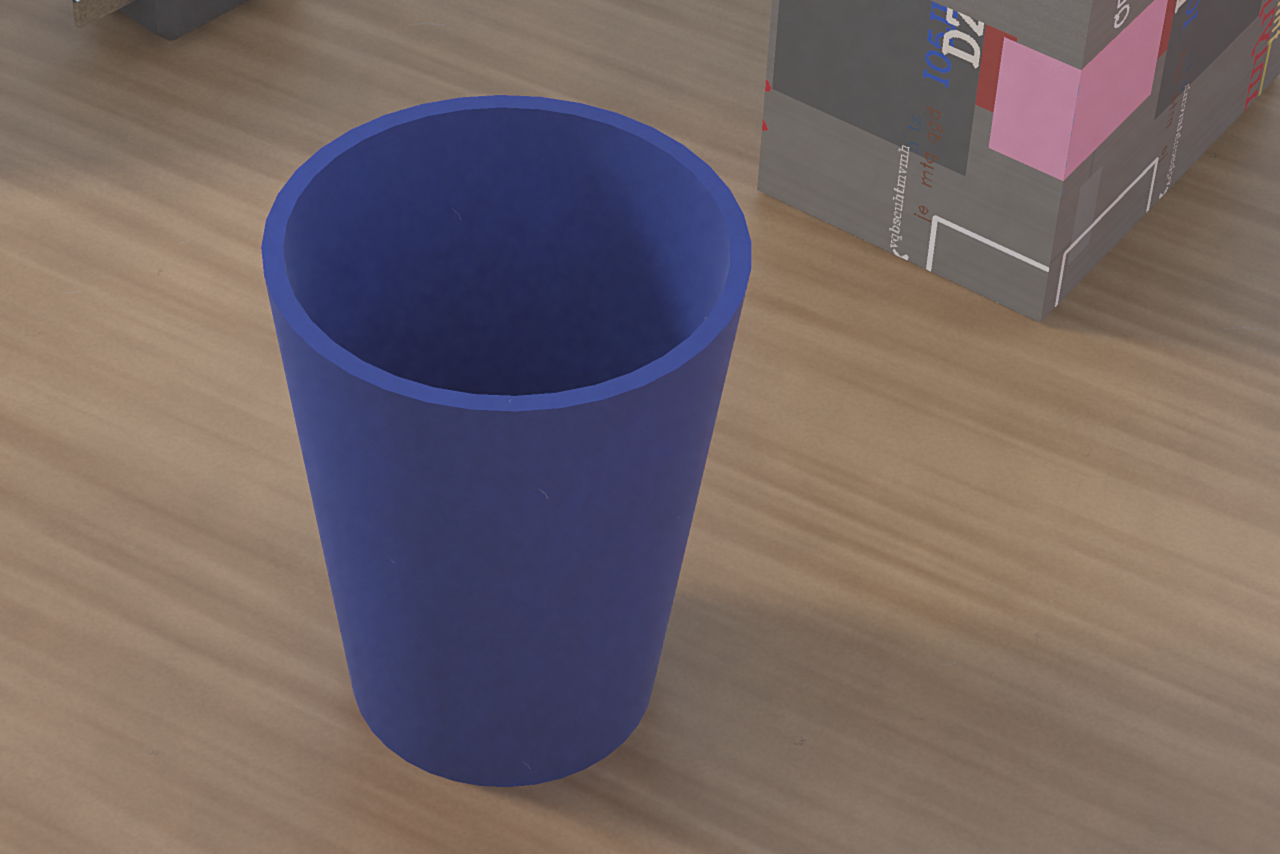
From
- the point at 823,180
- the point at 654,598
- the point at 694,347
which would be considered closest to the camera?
the point at 694,347

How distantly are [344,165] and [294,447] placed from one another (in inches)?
3.62

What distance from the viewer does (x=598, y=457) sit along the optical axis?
16.99 inches

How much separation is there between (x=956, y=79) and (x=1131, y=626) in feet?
0.33

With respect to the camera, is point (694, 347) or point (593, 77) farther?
point (593, 77)

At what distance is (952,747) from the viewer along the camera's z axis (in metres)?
0.50

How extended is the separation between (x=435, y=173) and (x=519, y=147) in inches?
0.51

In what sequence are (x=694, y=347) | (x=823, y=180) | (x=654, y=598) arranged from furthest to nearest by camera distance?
1. (x=823, y=180)
2. (x=654, y=598)
3. (x=694, y=347)

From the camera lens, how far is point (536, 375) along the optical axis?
1.625ft

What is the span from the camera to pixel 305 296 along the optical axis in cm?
45.7

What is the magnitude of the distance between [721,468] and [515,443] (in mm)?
119

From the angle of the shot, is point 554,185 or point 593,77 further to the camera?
point 593,77

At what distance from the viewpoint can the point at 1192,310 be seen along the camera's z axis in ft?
1.89

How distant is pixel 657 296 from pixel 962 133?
0.334ft

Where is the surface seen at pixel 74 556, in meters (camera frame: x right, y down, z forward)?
(-0.092, 0.021, 0.520)

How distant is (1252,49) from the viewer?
604mm

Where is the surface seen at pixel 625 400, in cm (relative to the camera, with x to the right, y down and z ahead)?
(-0.2, -0.4, 42.5)

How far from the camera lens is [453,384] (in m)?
0.49

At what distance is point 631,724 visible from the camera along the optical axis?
1.619 feet

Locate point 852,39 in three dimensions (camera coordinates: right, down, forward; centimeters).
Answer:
(3.7, -6.8, 55.8)

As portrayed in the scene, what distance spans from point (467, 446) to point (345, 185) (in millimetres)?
55

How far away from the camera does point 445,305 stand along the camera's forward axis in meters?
0.49

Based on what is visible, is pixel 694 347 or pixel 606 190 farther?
pixel 606 190
